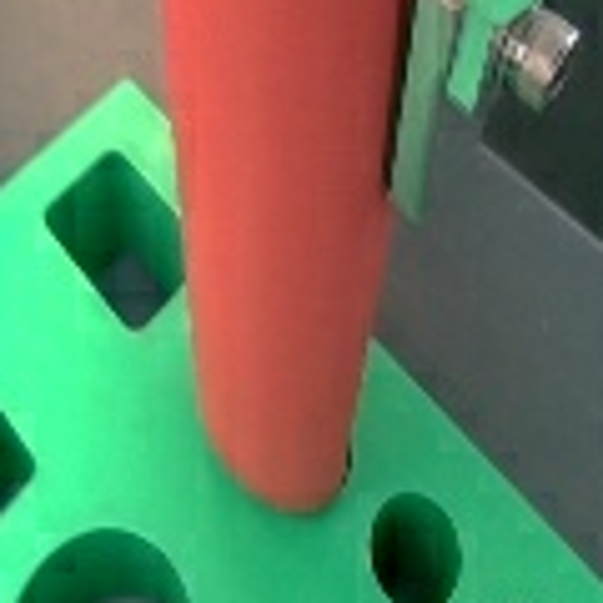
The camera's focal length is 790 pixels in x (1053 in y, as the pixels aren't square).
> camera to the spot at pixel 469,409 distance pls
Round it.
About 31 cm.
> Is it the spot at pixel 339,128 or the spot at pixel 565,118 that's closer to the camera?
The spot at pixel 339,128.
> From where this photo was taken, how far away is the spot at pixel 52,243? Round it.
About 27 cm.
